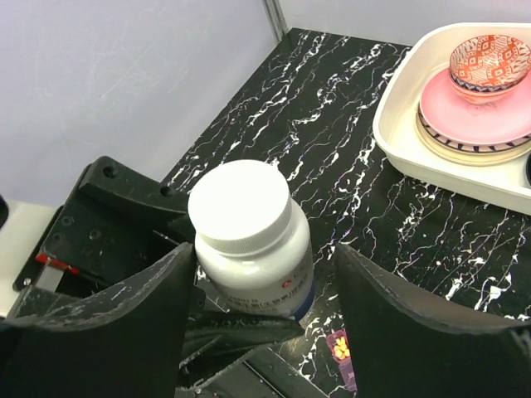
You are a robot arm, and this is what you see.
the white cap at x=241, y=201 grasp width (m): 0.04
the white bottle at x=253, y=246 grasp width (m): 0.05
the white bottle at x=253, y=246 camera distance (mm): 119
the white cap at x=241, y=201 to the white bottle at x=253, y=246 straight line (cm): 2
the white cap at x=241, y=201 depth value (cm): 12
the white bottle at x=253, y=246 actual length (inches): 3
